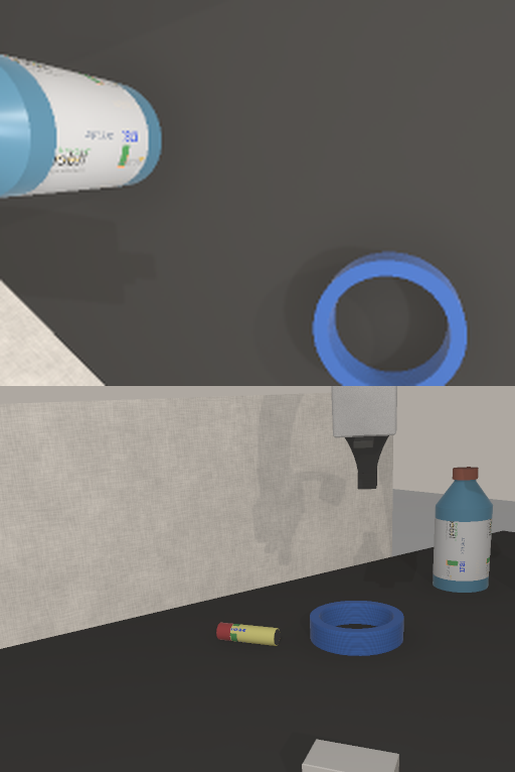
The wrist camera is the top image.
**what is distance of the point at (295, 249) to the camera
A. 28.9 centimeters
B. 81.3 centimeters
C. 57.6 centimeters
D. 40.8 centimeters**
A

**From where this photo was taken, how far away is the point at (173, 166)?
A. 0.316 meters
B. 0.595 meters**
A

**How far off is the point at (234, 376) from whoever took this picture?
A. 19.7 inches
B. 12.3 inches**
B

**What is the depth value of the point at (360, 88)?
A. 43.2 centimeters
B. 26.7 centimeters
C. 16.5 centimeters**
B

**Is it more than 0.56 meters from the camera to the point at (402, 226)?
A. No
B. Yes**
A

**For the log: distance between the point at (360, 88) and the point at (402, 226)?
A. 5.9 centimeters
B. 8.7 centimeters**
B

